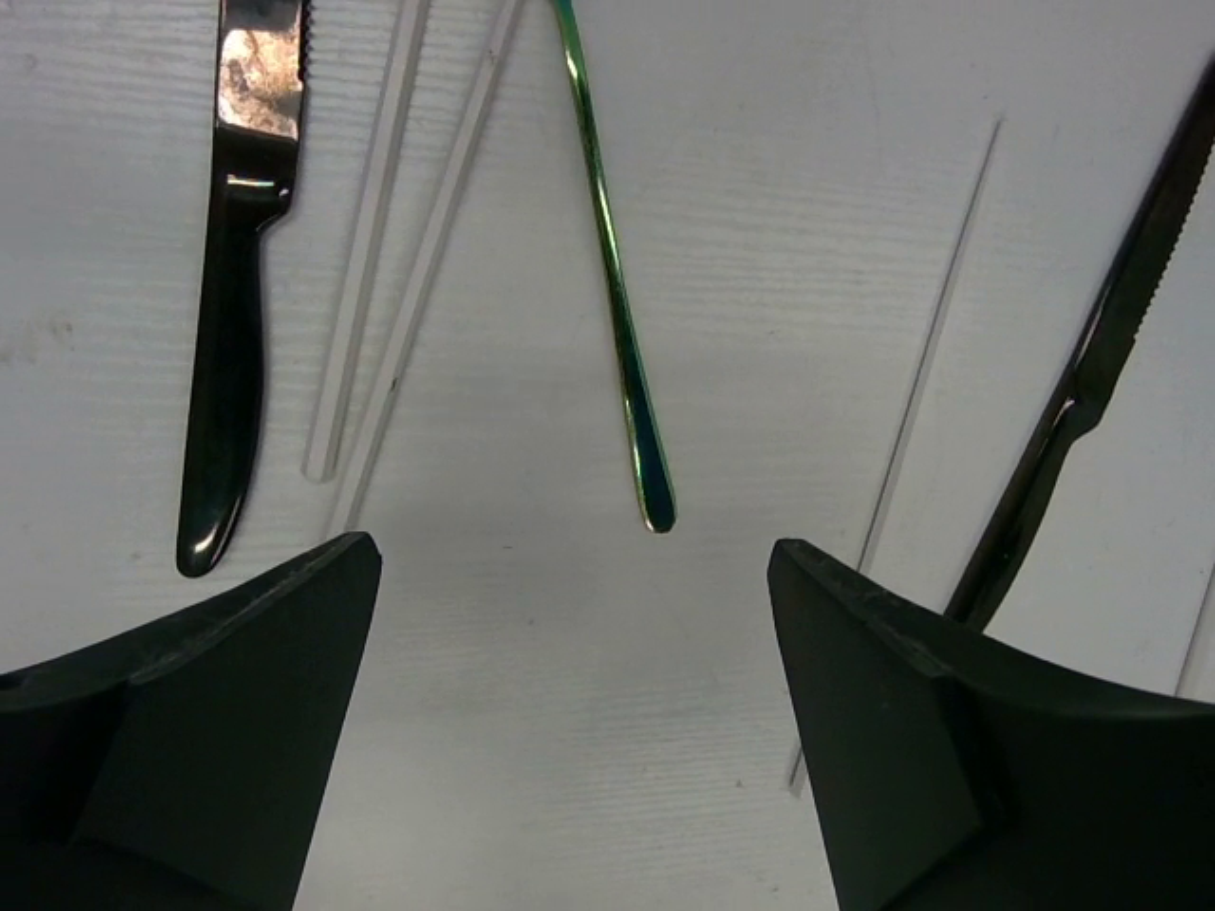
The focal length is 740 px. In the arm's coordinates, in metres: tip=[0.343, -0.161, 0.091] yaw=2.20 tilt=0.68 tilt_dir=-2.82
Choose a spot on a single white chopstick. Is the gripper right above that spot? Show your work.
Single white chopstick: pixel (931, 363)
Going straight down, the gripper lands at: (524, 470)
Offset right in the picture ≈ 0.129 m
Offset up in the picture ≈ 0.029 m
Picture right, in the arm's axes = (cos(yaw), sin(yaw)) = (cos(2.20), sin(2.20)) = (-0.589, 0.808)
Picture up, in the arm's axes = (-sin(yaw), cos(yaw)) = (-0.808, -0.589)
Move = offset right · picture right + offset up · picture up = 0.129 · (-0.589, 0.808) + 0.029 · (-0.808, -0.589) = (-0.099, 0.087) m
Target = tip + move = (0.343, -0.161) + (-0.099, 0.087) = (0.244, -0.074) m
Length of the move = √((-0.099)² + 0.087²) = 0.132 m
Lined up (within 0.02 m)? 0.132 ≥ 0.02, so no
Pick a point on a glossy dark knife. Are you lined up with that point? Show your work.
Glossy dark knife: pixel (230, 323)
Going straight down, the gripper lands at: (524, 470)
Offset right in the picture ≈ -0.075 m
Offset up in the picture ≈ 0.043 m
Picture right, in the arm's axes = (cos(yaw), sin(yaw)) = (cos(2.20), sin(2.20)) = (-0.589, 0.808)
Picture up, in the arm's axes = (-sin(yaw), cos(yaw)) = (-0.808, -0.589)
Move = offset right · picture right + offset up · picture up = -0.075 · (-0.589, 0.808) + 0.043 · (-0.808, -0.589) = (0.009, -0.086) m
Target = tip + move = (0.343, -0.161) + (0.009, -0.086) = (0.352, -0.247) m
Length of the move = √(0.009² + (-0.086)²) = 0.086 m
Lined up (within 0.02 m)? 0.086 ≥ 0.02, so no
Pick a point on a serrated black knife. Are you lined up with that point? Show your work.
Serrated black knife: pixel (1092, 363)
Going straight down, the gripper lands at: (524, 470)
Offset right in the picture ≈ 0.187 m
Offset up in the picture ≈ 0.029 m
Picture right, in the arm's axes = (cos(yaw), sin(yaw)) = (cos(2.20), sin(2.20)) = (-0.589, 0.808)
Picture up, in the arm's axes = (-sin(yaw), cos(yaw)) = (-0.808, -0.589)
Move = offset right · picture right + offset up · picture up = 0.187 · (-0.589, 0.808) + 0.029 · (-0.808, -0.589) = (-0.134, 0.134) m
Target = tip + move = (0.343, -0.161) + (-0.134, 0.134) = (0.209, -0.027) m
Length of the move = √((-0.134)² + 0.134²) = 0.190 m
Lined up (within 0.02 m)? 0.190 ≥ 0.02, so no
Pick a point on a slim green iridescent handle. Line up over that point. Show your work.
Slim green iridescent handle: pixel (617, 306)
Going straight down, the gripper lands at: (524, 470)
Offset right in the picture ≈ 0.027 m
Offset up in the picture ≈ 0.047 m
Picture right, in the arm's axes = (cos(yaw), sin(yaw)) = (cos(2.20), sin(2.20)) = (-0.589, 0.808)
Picture up, in the arm's axes = (-sin(yaw), cos(yaw)) = (-0.808, -0.589)
Move = offset right · picture right + offset up · picture up = 0.027 · (-0.589, 0.808) + 0.047 · (-0.808, -0.589) = (-0.054, -0.006) m
Target = tip + move = (0.343, -0.161) + (-0.054, -0.006) = (0.289, -0.167) m
Length of the move = √((-0.054)² + (-0.006)²) = 0.054 m
Lined up already (within 0.02 m)? 0.054 ≥ 0.02, so no
